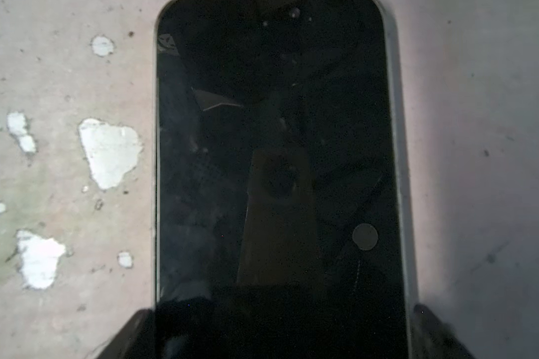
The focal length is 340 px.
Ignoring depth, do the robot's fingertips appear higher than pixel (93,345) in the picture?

yes

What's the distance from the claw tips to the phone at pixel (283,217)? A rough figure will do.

0.03 meters

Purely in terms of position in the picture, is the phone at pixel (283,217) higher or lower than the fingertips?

higher

